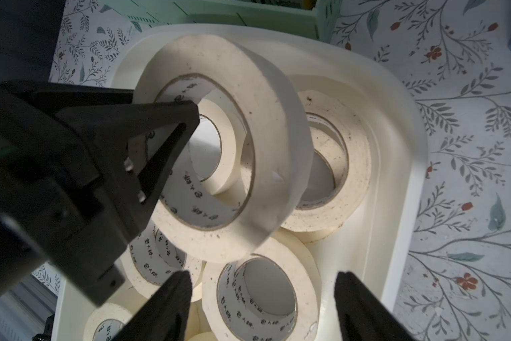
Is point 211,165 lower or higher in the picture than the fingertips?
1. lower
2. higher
2
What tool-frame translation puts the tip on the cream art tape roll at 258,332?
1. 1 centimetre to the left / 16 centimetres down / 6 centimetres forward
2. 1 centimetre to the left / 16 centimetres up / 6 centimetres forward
1
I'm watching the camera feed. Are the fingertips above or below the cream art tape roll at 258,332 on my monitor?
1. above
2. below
1
